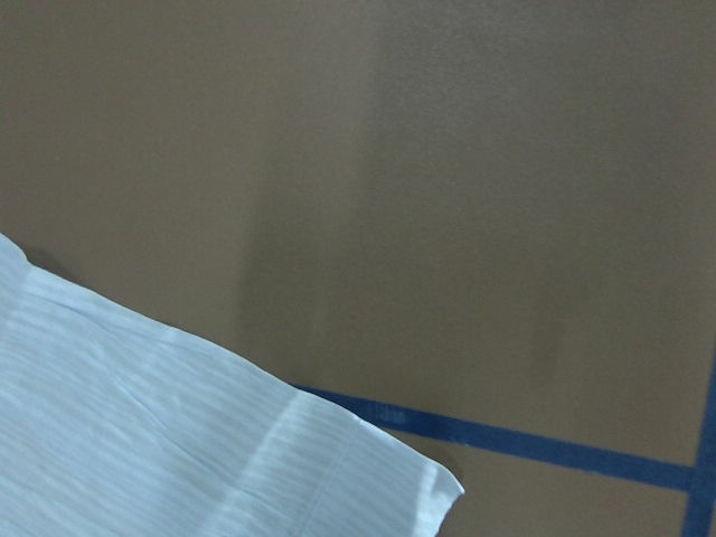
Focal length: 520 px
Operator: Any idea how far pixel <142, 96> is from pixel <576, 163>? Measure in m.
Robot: The distance is about 0.184 m.
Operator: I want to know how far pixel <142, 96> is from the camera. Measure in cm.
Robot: 22.4 cm from the camera.
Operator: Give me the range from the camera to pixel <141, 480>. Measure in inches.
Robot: 8.5 in from the camera.
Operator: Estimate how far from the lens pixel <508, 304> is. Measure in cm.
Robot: Pixel <508, 304> sits about 20.6 cm away.
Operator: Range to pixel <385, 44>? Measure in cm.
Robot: The camera is 21.4 cm from pixel <385, 44>.
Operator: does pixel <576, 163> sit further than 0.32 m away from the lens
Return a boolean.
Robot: false
